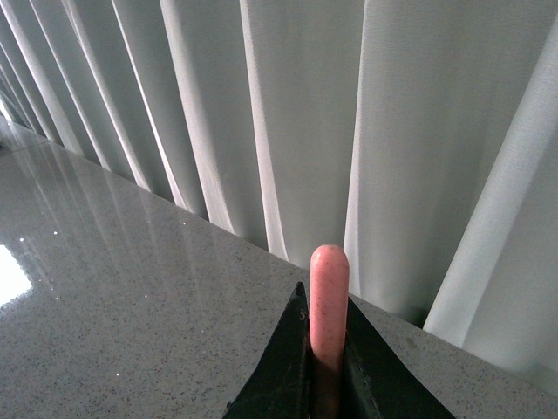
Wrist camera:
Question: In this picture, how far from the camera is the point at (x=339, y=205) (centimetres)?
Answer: Roughly 46.0 centimetres from the viewpoint.

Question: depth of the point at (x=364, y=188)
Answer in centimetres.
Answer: Approximately 36.2 centimetres.

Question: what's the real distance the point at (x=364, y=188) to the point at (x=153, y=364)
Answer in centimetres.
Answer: Looks like 32.5 centimetres.

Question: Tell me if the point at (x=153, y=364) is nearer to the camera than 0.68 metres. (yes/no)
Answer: yes

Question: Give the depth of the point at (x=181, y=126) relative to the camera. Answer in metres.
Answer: I'd estimate 0.585 metres.

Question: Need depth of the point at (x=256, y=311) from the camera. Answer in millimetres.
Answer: About 477 millimetres.

